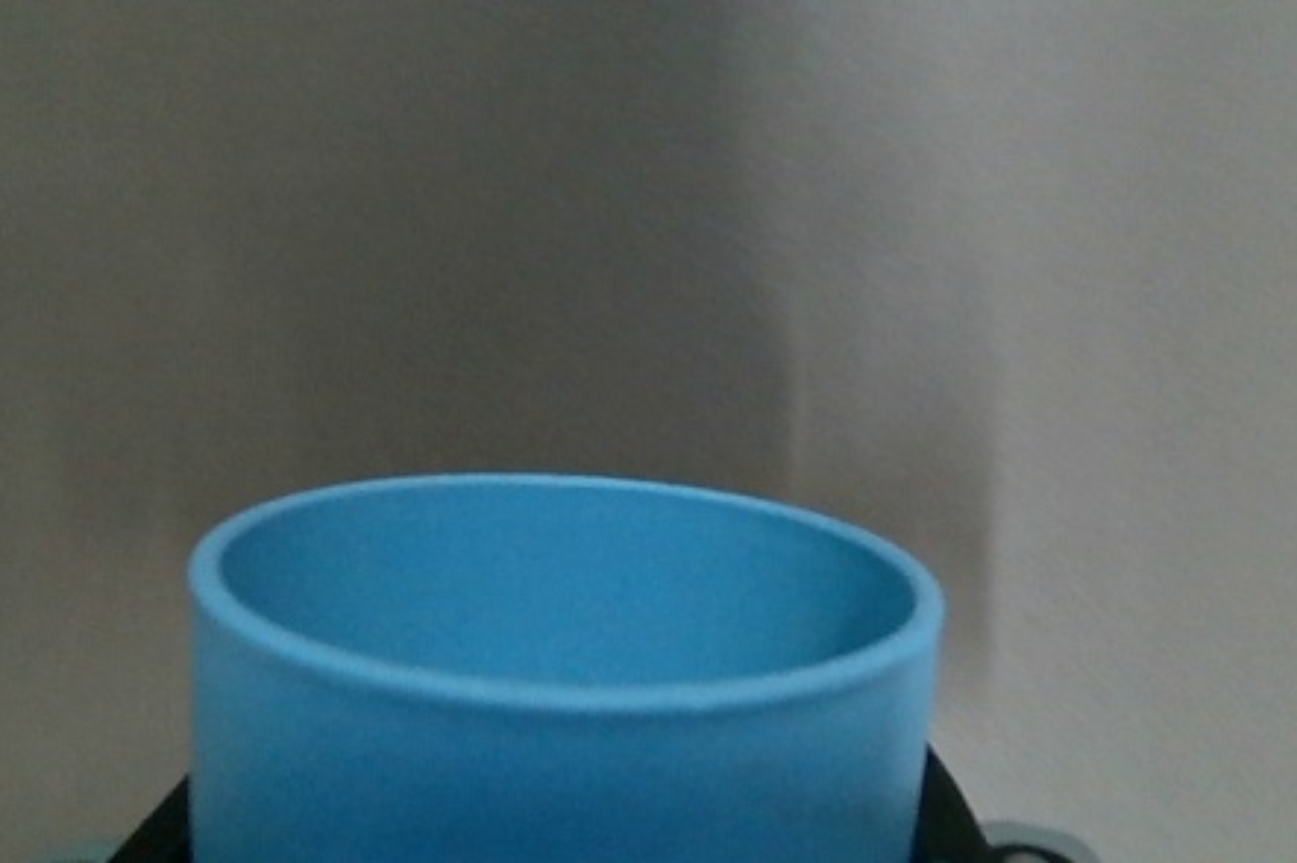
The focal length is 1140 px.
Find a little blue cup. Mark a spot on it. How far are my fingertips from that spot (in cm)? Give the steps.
Where the fingertips would meet: at (577, 755), depth ≈ 16.4 cm
Little blue cup: at (564, 747), depth ≈ 9.3 cm
Ahead = object depth - fingertip depth = 9.3 - 16.4 = -7.1 cm
Right of the fingertips ≈ 0.4 cm
Down from the fingertips ≈ -2.6 cm
Distance = √(ahead² + right² + down²) = √((-7.1)² + 0.4² + (-2.6)²) = 7.6 cm
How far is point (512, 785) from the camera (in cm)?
9.3
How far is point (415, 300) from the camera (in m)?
0.191
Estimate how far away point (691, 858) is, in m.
0.096
